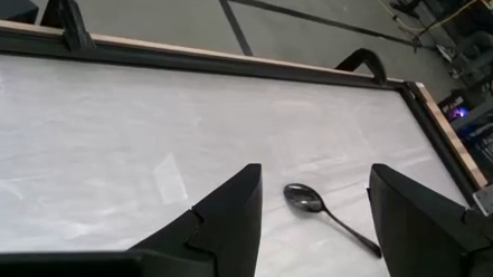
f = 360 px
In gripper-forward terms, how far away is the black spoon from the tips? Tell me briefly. 11.9 inches.
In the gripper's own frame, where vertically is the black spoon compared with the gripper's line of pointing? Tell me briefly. Approximately 7.7 inches down.
